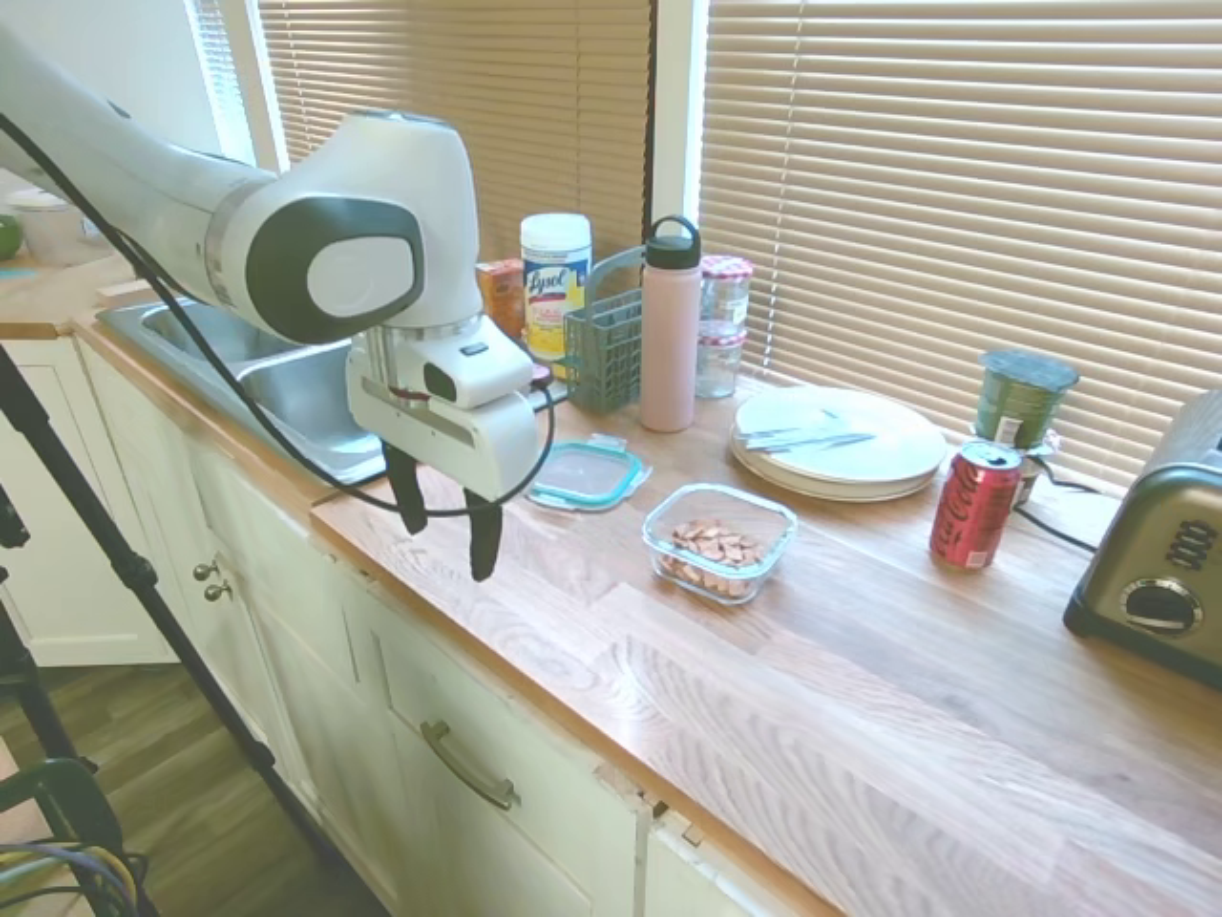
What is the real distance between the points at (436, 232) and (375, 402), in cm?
18.1
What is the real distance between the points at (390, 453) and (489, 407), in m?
0.17
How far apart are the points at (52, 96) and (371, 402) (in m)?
0.28
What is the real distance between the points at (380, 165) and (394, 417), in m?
0.21
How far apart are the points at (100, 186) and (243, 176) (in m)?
0.07
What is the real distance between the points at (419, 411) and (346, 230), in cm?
18.3
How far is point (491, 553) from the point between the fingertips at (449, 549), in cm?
5.4
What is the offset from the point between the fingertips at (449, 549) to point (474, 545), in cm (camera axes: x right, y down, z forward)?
3.1, -0.9, -5.1
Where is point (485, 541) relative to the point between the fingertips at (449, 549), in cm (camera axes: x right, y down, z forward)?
4.0, -1.2, -4.9
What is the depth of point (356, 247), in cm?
42.2
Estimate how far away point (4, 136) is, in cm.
37.4
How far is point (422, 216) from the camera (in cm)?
46.7
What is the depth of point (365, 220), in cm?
42.3
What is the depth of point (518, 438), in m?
0.53
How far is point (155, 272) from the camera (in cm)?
48.4
